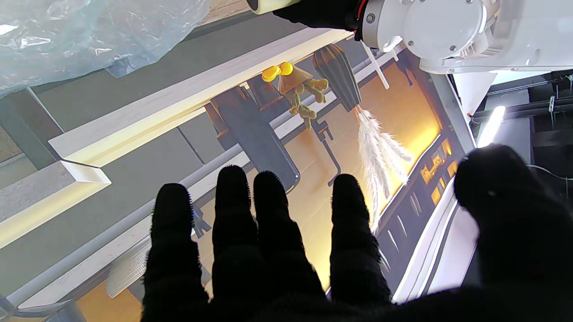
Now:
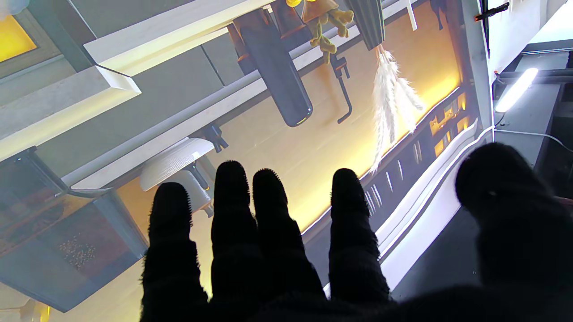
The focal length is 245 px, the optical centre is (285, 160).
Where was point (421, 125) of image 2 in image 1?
[413, 176]
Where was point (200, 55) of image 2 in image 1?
[177, 137]
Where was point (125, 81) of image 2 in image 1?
[93, 173]
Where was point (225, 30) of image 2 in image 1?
[203, 110]
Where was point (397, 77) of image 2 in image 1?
[380, 133]
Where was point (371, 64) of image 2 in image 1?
[353, 124]
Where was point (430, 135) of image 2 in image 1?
[424, 184]
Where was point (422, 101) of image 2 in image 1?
[409, 152]
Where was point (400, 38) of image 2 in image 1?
[375, 97]
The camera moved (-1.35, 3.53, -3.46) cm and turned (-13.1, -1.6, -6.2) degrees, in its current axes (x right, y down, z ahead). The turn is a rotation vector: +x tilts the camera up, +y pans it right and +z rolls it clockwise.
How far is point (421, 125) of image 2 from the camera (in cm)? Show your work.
Same point in image 1: (413, 176)
Lens distortion: small
Without the rotation = (413, 176) rotated by (13.1, 1.6, 6.2) degrees = (423, 134)
Parallax in y = 134 - 125 = 9 px, too small to triangulate
Estimated depth: about 85.4 cm
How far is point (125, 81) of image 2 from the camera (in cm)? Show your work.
Same point in image 1: (93, 173)
Lens distortion: small
Without the rotation = (93, 173) rotated by (13.1, 1.6, 6.2) degrees = (102, 96)
Parallax in x = 102 - 125 = -23 px
Pixels from centre = 102 - 285 = -183 px
Depth = (focal length * move right - pixels from centre * move ahead) / parallax = (245 * (-1.35) - (-183) * (-3.46)) / (-23) = (-330.75 - 633.18) / (-23) = -963.93 / (-23) = 41.9 cm
